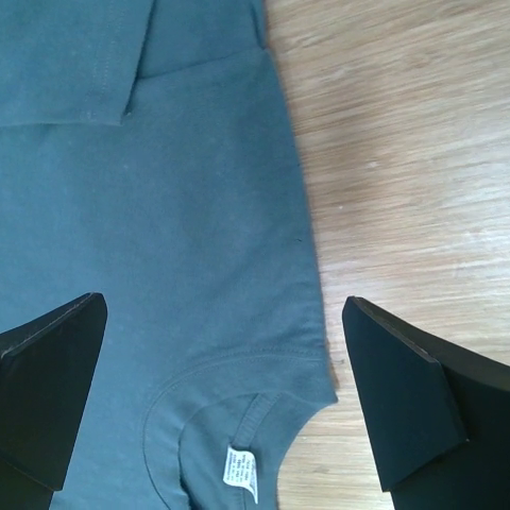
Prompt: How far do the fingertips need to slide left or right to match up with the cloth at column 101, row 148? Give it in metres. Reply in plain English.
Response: In the left-right direction, the cloth at column 101, row 148 is displaced from the claw by 0.065 m left.

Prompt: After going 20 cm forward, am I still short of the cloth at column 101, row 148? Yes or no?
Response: No

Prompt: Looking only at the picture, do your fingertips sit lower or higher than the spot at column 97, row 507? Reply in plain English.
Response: The fingertips are higher in the picture.

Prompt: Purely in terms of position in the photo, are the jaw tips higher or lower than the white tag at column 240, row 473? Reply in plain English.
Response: The jaw tips are higher in the photo.

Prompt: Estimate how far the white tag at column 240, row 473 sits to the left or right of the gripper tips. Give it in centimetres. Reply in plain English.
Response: For the fingers to line up with the white tag at column 240, row 473, the hand should shift 1.0 cm right.

